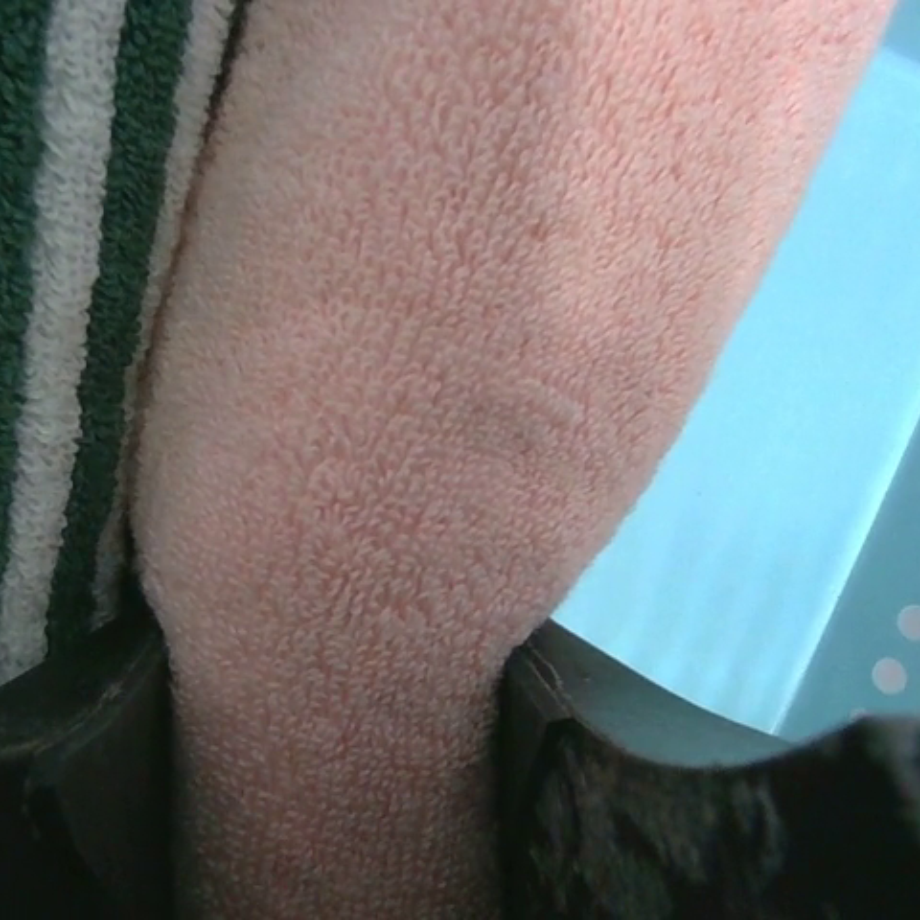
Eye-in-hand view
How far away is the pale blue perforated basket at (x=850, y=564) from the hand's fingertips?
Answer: About 12.8 cm straight-line.
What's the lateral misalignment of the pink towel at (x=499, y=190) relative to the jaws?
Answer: Just about 1.6 cm to the right.
